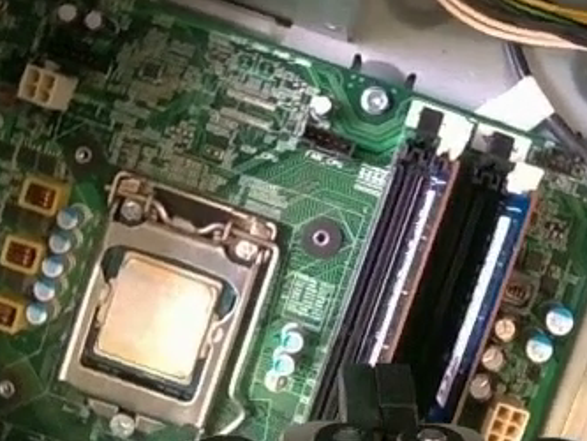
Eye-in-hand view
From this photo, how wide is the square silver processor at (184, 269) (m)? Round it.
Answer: I'd estimate 0.05 m.
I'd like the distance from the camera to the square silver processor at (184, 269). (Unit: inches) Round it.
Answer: About 8 in from the camera.
